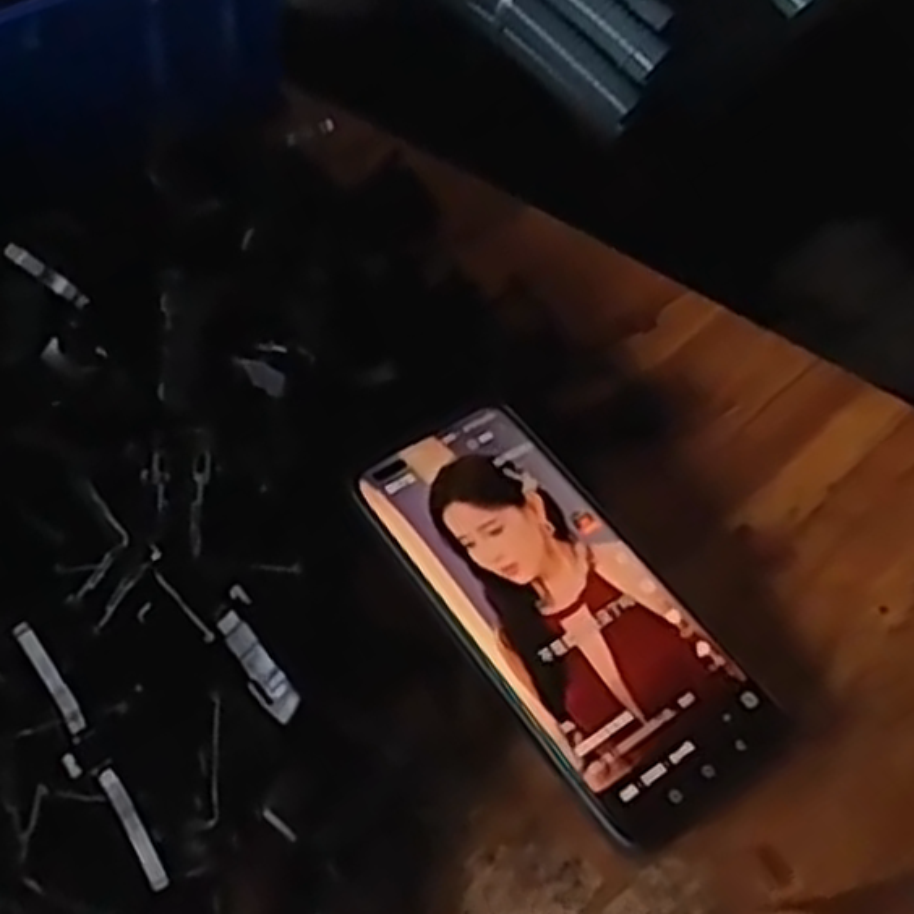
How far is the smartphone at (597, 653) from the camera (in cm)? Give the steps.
Edges: (420, 438), (717, 799)
Actual size parallel to the image plane ≈ 16.8 cm
Size in the image = √((717 - 420)² + (799 - 438)²) = 467 px
Focal length ≈ 1120 px
Depth = focal length · actual size / size in the image = 1120 · 16.8 / 467 = 40.3 cm
